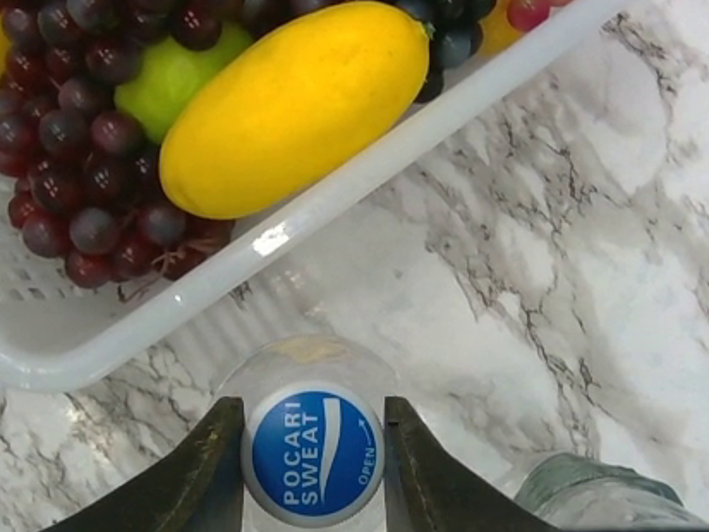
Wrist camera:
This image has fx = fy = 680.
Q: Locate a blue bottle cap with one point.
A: 315,455
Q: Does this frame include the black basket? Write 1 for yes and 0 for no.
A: 0
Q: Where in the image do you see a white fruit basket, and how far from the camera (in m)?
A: 48,347, 0.252 meters
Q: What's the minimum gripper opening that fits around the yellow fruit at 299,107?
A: 0.053 meters
